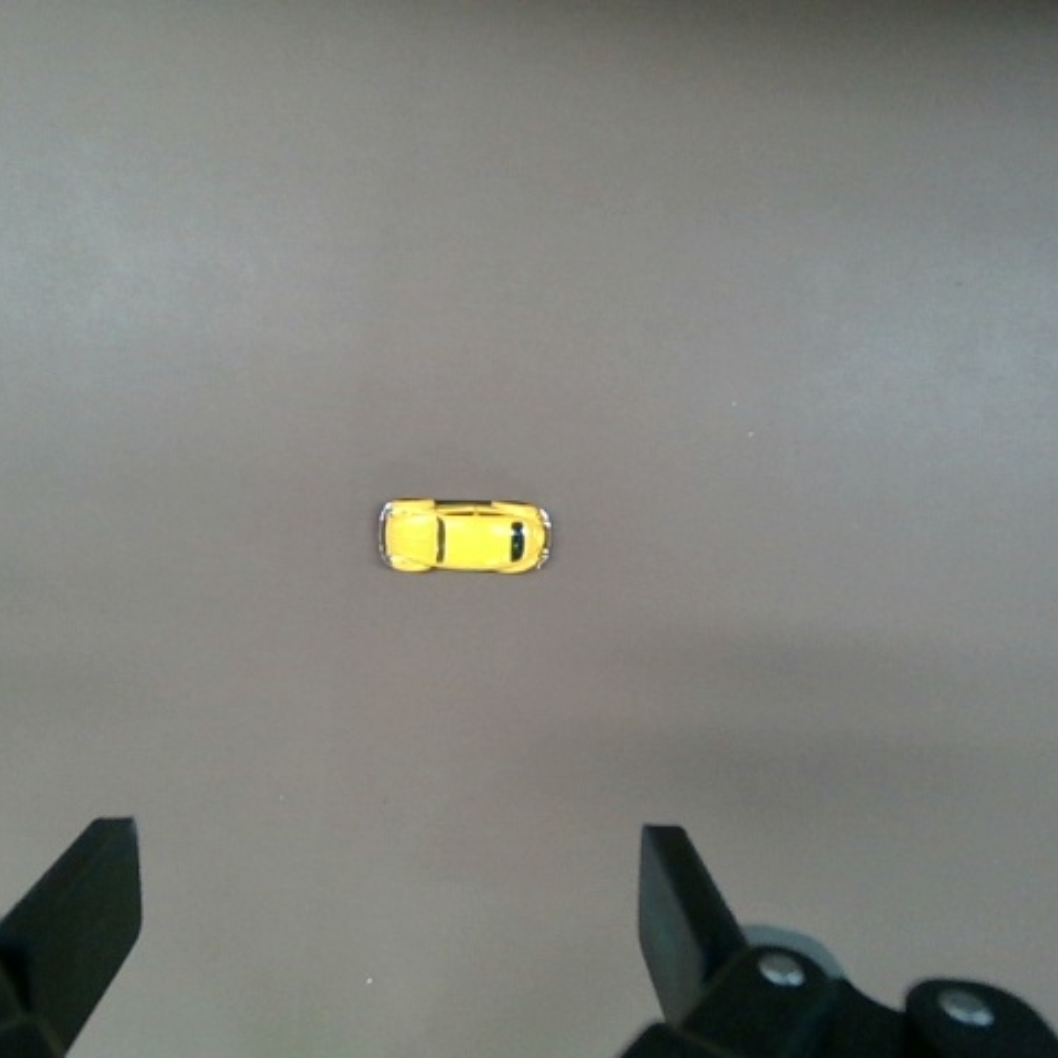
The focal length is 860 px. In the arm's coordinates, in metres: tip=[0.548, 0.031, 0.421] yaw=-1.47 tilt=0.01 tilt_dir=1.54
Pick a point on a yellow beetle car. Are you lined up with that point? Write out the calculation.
Yellow beetle car: at (426, 534)
Going straight down, the gripper lands at: (436, 555)
Gap right in the image ≈ -0.007 m
Gap up in the image ≈ 0.014 m
Image right, in the arm's axes = (cos(yaw), sin(yaw)) = (cos(-1.47), sin(-1.47)) = (0.101, -0.995)
Image up, in the arm's axes = (-sin(yaw), cos(yaw)) = (0.995, 0.101)
Move = gap right × image right + gap up × image up = -0.007 × (0.101, -0.995) + 0.014 × (0.995, 0.101) = (0.013, 0.008) m
Target = tip + move = (0.548, 0.031) + (0.013, 0.008) = (0.561, 0.039) m
Length of the move = √(0.013² + 0.008²) = 0.015 m
Lined up (within 0.02 m)? 0.015 < 0.02, so yes
